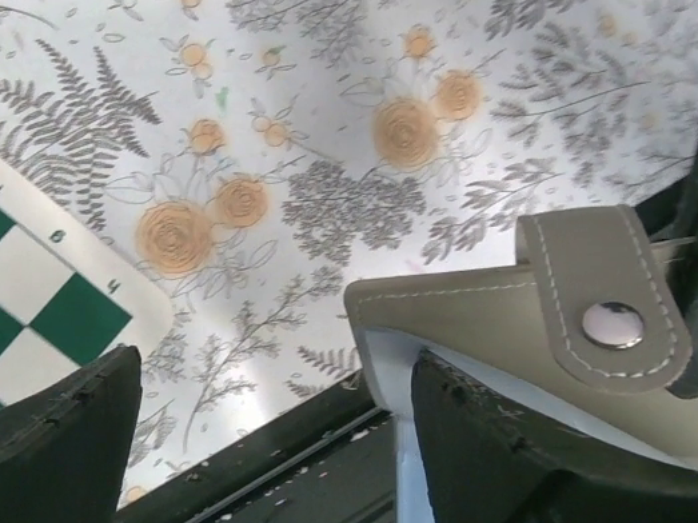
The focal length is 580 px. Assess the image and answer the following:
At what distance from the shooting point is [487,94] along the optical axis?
36.5cm

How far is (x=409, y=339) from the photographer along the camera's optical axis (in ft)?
0.464

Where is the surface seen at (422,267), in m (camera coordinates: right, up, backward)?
(0.042, -0.004, -0.347)

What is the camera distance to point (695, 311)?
5.20 inches

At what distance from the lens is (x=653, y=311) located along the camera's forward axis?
0.103 m

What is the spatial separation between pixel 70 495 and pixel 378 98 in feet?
0.946

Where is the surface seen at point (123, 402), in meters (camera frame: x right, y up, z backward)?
(-0.053, -0.033, -0.127)

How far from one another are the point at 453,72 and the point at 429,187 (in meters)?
0.071

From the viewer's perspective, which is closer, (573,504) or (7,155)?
(573,504)

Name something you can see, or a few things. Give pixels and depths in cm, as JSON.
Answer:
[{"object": "holder", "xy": [499, 323], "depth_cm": 13.7}]

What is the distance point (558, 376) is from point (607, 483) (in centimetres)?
8.0

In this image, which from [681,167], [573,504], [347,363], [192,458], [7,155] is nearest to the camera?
[573,504]

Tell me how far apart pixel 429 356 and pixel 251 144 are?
8.23 inches

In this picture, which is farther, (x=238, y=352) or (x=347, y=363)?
(x=347, y=363)

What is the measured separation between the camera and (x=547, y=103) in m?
0.380

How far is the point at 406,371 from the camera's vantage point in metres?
0.148

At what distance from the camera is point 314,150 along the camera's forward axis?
32.6 centimetres

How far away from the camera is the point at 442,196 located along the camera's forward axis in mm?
353
